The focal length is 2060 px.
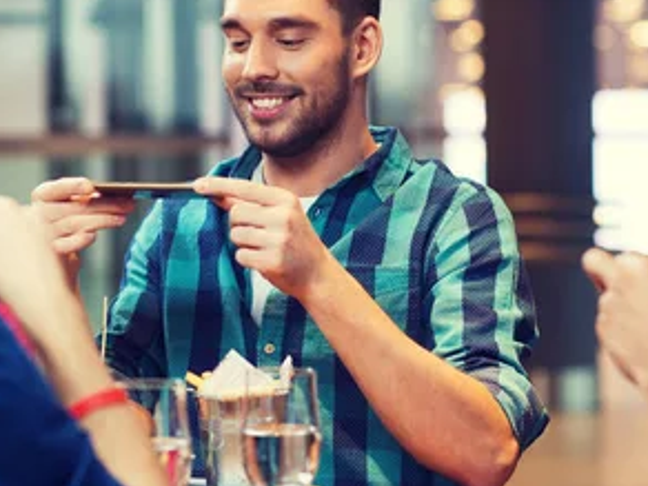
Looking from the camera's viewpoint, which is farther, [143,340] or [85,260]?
[85,260]

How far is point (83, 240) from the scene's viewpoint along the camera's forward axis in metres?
2.91

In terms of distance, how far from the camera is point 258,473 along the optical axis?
2.38 metres

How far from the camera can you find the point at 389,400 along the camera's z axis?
2840 mm

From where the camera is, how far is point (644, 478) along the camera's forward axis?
8.11 m

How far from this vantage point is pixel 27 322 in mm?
1859

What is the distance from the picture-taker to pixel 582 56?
10251 millimetres

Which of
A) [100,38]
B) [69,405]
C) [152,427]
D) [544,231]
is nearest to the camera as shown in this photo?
[69,405]

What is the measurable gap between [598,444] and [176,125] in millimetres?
4395

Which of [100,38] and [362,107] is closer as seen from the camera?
[362,107]

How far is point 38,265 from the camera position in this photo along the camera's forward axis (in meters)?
1.88

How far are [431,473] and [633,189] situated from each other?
51.2 feet

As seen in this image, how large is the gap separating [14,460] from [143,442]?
205 millimetres

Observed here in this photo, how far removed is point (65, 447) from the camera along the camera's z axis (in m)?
1.68

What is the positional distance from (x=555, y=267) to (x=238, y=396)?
785 centimetres

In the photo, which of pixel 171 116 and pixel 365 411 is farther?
pixel 171 116

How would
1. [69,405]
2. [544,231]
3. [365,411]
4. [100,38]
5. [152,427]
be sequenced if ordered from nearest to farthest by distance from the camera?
[69,405] < [152,427] < [365,411] < [544,231] < [100,38]

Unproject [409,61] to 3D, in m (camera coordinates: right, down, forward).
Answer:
(0.55, -1.18, 13.38)

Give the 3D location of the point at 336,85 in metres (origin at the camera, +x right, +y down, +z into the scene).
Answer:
(0.02, -0.25, 3.21)

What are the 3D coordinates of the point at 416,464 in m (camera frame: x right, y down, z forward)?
(0.13, 0.32, 3.03)

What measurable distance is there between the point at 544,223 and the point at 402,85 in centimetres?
334

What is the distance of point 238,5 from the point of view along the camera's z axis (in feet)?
10.6

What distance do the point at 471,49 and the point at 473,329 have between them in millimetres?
19269
